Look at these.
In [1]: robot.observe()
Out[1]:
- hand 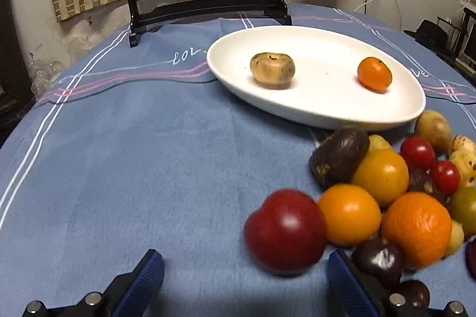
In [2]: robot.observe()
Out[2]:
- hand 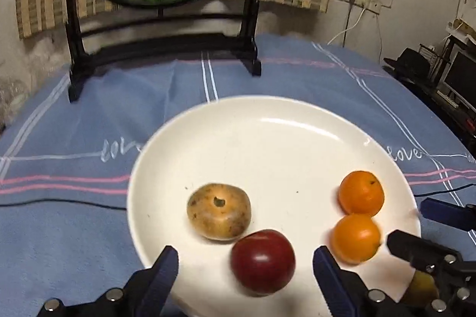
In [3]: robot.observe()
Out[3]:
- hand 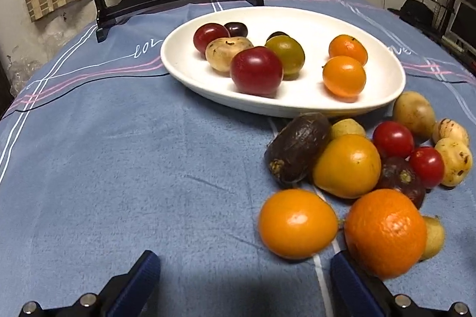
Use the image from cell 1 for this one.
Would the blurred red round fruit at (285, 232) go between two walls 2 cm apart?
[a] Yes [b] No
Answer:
b
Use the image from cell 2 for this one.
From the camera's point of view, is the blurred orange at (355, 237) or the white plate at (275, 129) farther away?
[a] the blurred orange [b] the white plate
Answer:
b
